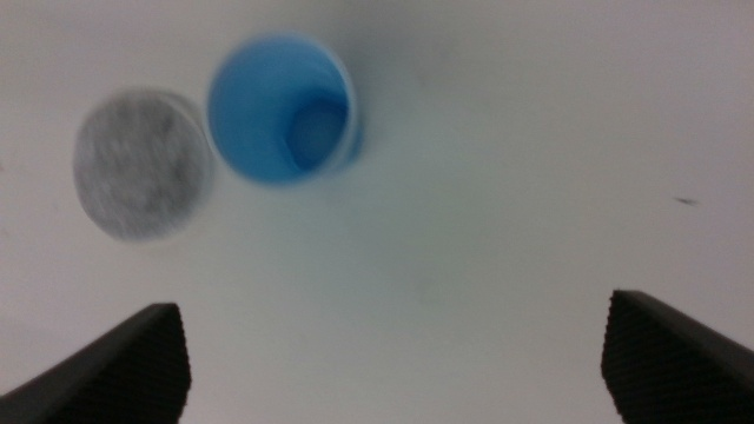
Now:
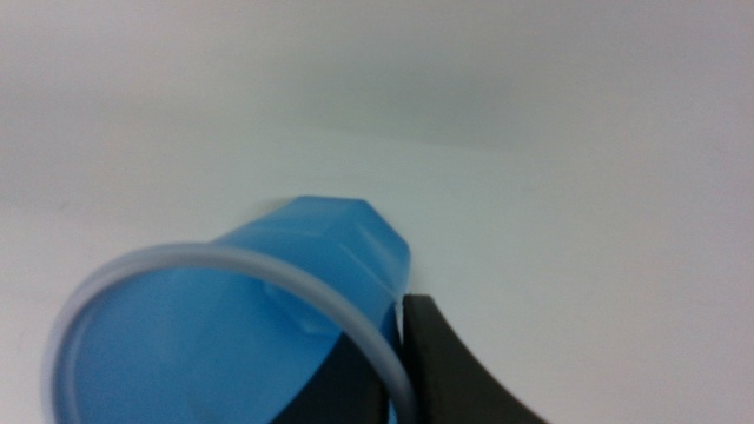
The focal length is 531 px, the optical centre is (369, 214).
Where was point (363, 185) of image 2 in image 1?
[185, 86]
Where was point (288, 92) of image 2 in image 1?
[143, 19]
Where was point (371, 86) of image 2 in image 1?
[197, 19]
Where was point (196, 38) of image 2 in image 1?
out of view
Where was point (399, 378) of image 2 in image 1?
on the gripper
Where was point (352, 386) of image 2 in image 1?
on the gripper
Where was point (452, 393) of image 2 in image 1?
on the gripper
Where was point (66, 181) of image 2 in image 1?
out of view
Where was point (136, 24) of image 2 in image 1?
out of view
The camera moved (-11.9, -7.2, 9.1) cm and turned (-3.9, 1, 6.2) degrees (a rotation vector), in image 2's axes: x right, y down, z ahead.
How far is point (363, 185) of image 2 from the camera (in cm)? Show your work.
In image 1: (185, 86)
Lens distortion: small
Without the rotation = (185, 86) rotated by (3.9, -1, -6.2) degrees = (156, 68)
Shift in x = 156 - 363 = -207 px
Pixels from centre = 156 - 369 = -213 px
Depth = (focal length × move right - pixels from centre × move ahead) / shift = (531 × (-11.9) - (-213) × 9.1) / (-207) = (-6318.9 - (-1938.3)) / (-207) = -4380.6 / (-207) = 21.2 cm
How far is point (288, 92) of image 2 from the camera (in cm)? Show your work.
In image 1: (143, 19)
Lens distortion: small
Without the rotation = (143, 19) rotated by (3.9, -1, -6.2) degrees = (103, 2)
Shift in x = 103 - 288 = -185 px
Pixels from centre = 103 - 369 = -266 px
Depth = (focal length × move right - pixels from centre × move ahead) / shift = (531 × (-11.9) - (-266) × 9.1) / (-185) = (-6318.9 - (-2420.6)) / (-185) = -3898.3 / (-185) = 21.1 cm
